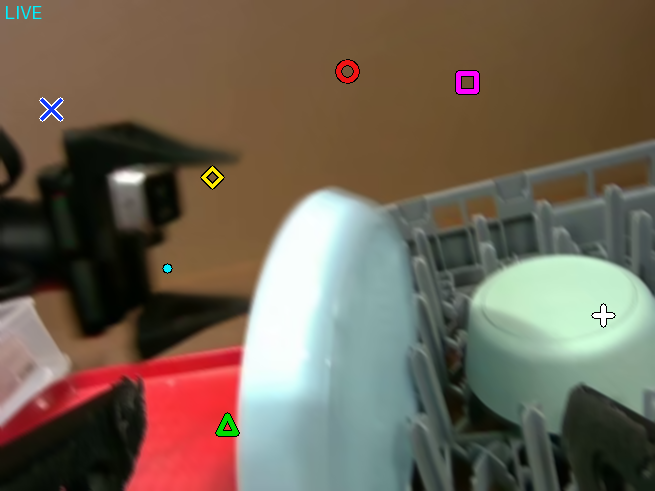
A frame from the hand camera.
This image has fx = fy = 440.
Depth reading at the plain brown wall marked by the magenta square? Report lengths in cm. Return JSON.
{"answer_cm": 52.4}

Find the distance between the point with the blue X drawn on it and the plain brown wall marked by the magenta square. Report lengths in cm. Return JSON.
{"answer_cm": 60.1}

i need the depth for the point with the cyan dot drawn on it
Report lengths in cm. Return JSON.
{"answer_cm": 76.9}

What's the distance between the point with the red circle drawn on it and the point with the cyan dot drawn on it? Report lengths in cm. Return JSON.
{"answer_cm": 44.8}

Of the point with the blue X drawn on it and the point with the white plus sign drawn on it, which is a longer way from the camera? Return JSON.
{"answer": "point with the blue X drawn on it"}

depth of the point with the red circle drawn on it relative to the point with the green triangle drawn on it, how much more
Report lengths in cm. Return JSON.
{"answer_cm": 16.1}

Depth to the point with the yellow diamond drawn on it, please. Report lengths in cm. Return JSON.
{"answer_cm": 67.0}

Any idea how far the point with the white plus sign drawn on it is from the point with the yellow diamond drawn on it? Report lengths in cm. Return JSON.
{"answer_cm": 56.6}

